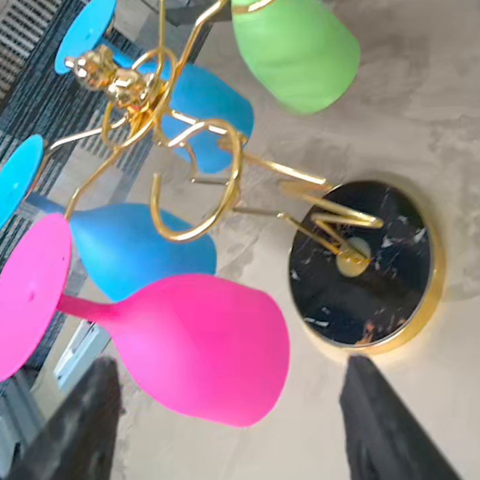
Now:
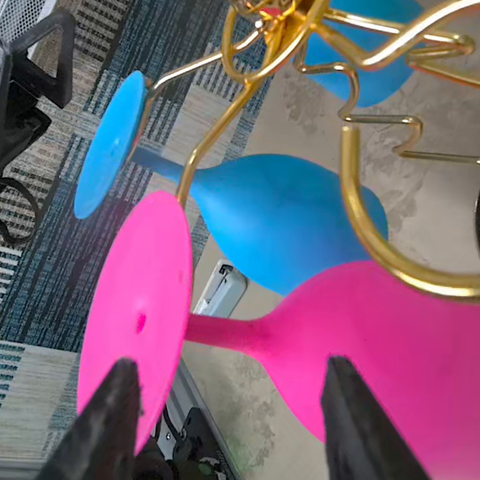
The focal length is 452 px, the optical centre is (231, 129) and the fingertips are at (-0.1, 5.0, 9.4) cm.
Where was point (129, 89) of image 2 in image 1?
[30, 146]
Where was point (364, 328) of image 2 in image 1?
[181, 314]
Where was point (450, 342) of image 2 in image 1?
[233, 318]
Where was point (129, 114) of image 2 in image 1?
[29, 165]
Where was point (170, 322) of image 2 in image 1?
[50, 297]
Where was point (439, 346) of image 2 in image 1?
[225, 320]
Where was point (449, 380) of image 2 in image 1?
[229, 341]
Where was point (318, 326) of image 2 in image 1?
[152, 312]
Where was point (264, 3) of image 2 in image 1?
[129, 102]
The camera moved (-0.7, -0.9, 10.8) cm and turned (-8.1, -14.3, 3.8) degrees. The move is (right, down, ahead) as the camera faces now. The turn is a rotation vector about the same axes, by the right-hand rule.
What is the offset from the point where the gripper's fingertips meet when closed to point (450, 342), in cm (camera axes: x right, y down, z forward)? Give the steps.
Same point in image 1: (233, 318)
Lens distortion: small
Corrected for the turn = (233, 318) rotated by (8.1, 14.3, -3.8) degrees = (356, 247)
Parallax in y = 247 - 342 = -95 px
Pixels from centre = 247 - 129 = 118 px
Depth = (focal length * move down - pixels from centre * move ahead) / parallax = (452 * (-0.9) - 118 * 10.8) / (-95) = (-406.8 - 1274.4) / (-95) = -1681.2 / (-95) = 17.7 cm
Right of the camera ≈ 8.6 cm
Down from the camera ≈ 7.8 cm
Offset = (right, down, depth) - fingertips = (8.6, 7.8, 17.7) - (-0.1, 5.0, 9.4) = (8.7, 2.8, 8.3) cm
Is that point where the fingertips would close? no
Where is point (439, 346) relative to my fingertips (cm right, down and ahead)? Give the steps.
Same point in image 1: (225, 320)
Lens distortion: small
Corrected for the turn = (225, 320) rotated by (8.1, 14.3, -3.8) degrees = (348, 249)
Parallax in y = 249 - 346 = -97 px
Pixels from centre = 249 - 129 = 120 px
Depth = (focal length * move down - pixels from centre * move ahead) / parallax = (452 * (-0.9) - 120 * 10.8) / (-97) = (-406.8 - 1296) / (-97) = -1702.8 / (-97) = 17.6 cm
Right of the camera ≈ 8.1 cm
Down from the camera ≈ 7.9 cm
Offset = (right, down, depth) - fingertips = (8.1, 7.9, 17.6) - (-0.1, 5.0, 9.4) = (8.2, 2.9, 8.2) cm
Is that point where the fingertips would close? no
